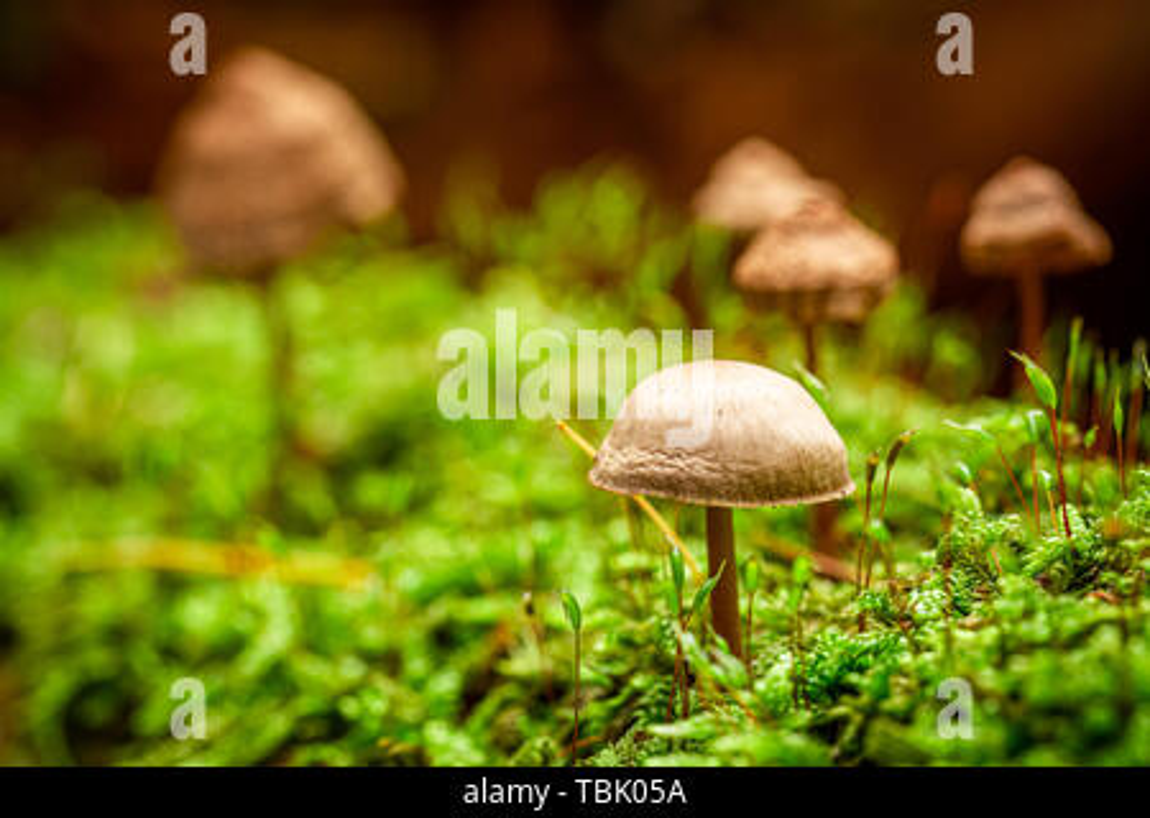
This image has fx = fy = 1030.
Of the foreground mushroom seen at x=724, y=456 and the thin dry stick seen at x=226, y=561, nearest the camera position is the foreground mushroom.
Depth-wise, of pixel x=857, y=535 and pixel x=895, y=3, the nearer is pixel x=857, y=535.
Seen from the camera, the mushroom stem seen at x=727, y=581 lies at a depth of 7.9 cm.
Relative to the camera, pixel x=98, y=476 is deeper than pixel x=333, y=632 by 4.8 cm.
The foreground mushroom seen at x=724, y=456 and the mushroom stem seen at x=727, y=581 are 1.2 cm apart.
